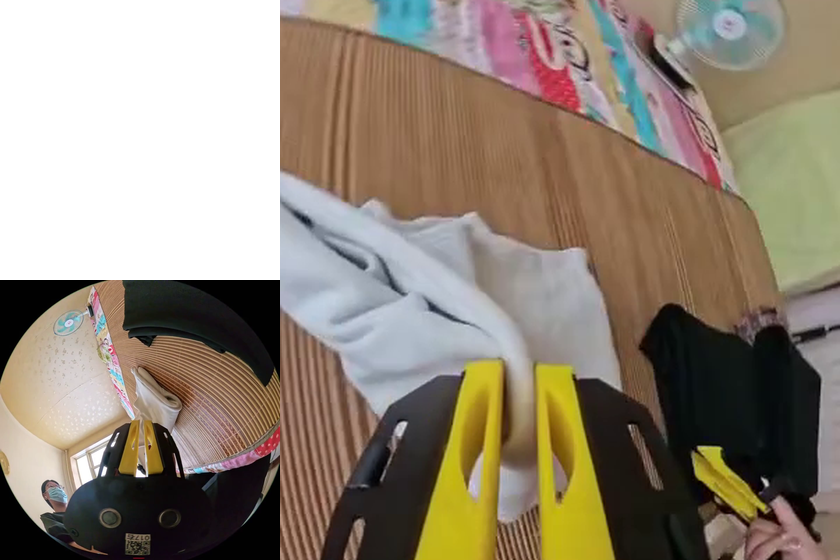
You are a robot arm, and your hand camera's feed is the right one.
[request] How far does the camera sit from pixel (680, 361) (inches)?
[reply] About 21.6 inches from the camera.
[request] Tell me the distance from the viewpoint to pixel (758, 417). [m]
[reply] Looks like 0.607 meters.
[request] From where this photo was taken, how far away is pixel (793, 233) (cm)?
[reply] Approximately 158.4 centimeters.
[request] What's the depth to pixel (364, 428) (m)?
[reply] The camera is 0.280 meters from pixel (364, 428).
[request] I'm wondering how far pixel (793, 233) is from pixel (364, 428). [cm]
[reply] About 179.6 centimeters apart.
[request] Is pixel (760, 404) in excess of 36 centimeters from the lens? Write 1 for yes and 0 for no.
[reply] 1
